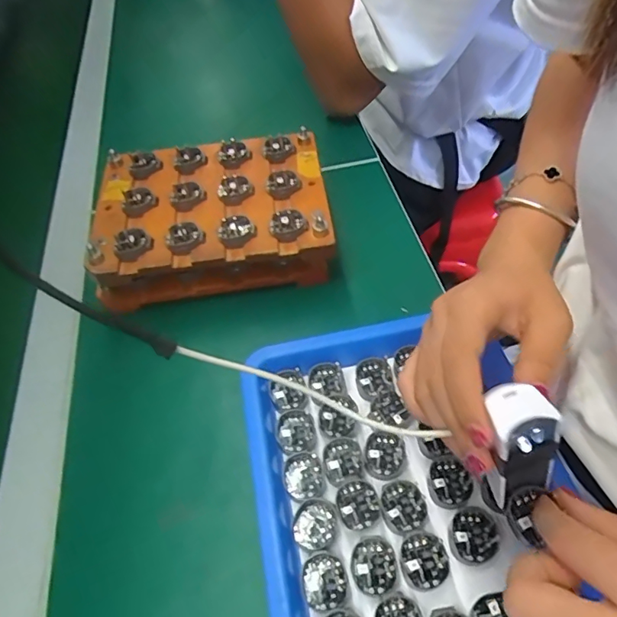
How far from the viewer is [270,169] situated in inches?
17.23

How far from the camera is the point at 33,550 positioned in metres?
0.302

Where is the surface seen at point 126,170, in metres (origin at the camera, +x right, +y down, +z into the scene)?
(-0.161, -0.122, 0.438)

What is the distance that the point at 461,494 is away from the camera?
0.959ft

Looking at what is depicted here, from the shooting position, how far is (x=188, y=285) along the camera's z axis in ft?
1.307

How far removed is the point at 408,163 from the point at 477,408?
0.521 m

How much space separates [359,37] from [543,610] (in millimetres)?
460

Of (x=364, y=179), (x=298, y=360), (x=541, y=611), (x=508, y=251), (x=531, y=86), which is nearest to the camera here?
(x=541, y=611)

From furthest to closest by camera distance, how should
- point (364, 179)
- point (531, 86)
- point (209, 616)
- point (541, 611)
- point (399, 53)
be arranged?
point (531, 86), point (364, 179), point (399, 53), point (209, 616), point (541, 611)

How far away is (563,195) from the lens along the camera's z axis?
0.322 metres

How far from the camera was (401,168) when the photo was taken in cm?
68.5

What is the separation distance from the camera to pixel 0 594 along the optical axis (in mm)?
288

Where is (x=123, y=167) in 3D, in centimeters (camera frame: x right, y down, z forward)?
(-16.5, -12.5, 44.1)

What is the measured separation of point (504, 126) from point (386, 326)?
0.518 m

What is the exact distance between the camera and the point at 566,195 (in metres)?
0.321

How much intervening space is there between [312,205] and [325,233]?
3.6 cm

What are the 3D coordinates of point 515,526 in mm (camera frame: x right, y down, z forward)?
(105, 110, 251)

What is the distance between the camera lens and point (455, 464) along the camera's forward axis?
11.86 inches

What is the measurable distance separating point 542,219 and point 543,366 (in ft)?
0.387

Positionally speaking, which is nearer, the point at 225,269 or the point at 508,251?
the point at 508,251

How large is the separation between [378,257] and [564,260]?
25.6 centimetres

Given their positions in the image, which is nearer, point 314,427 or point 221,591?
point 221,591
